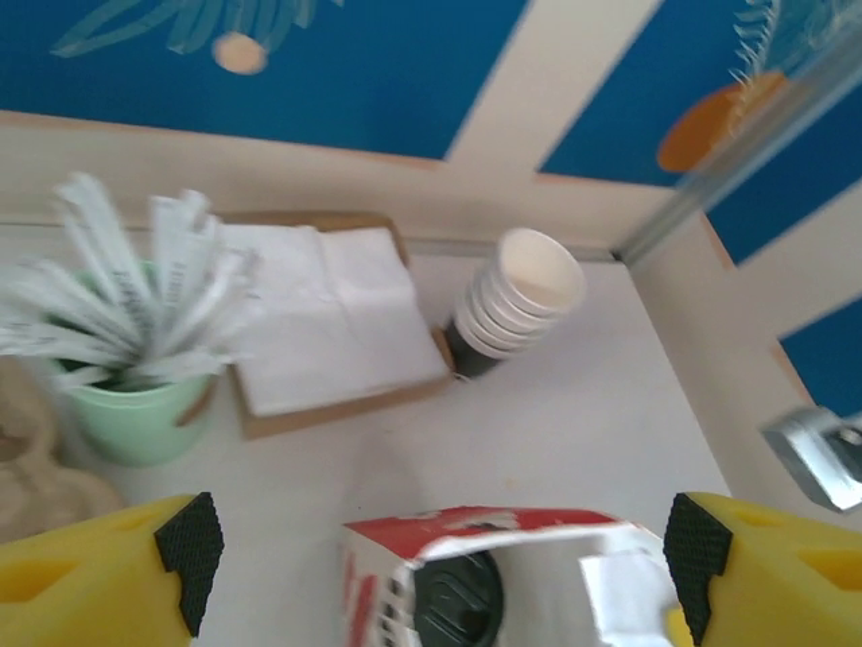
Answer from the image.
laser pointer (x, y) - laser pointer not found
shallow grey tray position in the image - not in the image
